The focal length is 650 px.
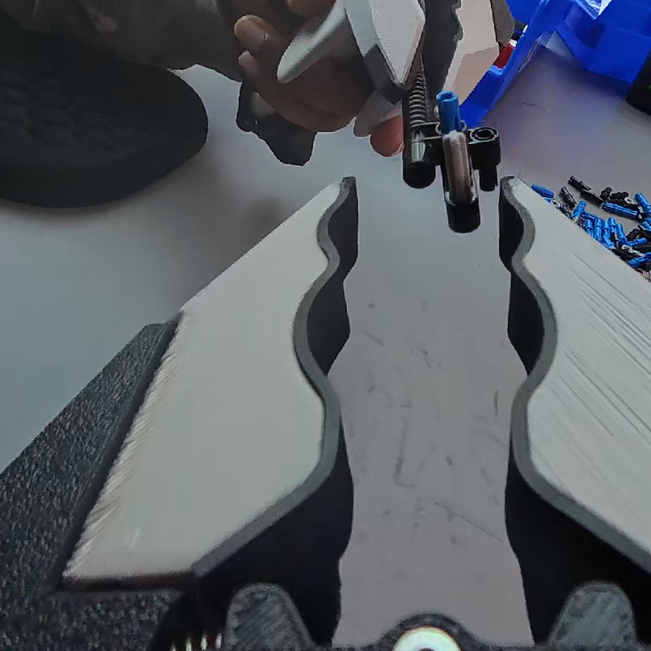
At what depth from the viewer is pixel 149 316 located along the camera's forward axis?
262mm

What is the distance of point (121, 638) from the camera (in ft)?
0.213

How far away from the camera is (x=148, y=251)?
28.7cm

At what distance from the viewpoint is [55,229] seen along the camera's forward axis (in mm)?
284

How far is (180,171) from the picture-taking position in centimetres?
32.9

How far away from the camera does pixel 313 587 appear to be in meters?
0.204

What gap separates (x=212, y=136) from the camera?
35.6 cm

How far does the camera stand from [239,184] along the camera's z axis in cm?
33.2

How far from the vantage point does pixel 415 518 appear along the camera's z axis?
0.227m
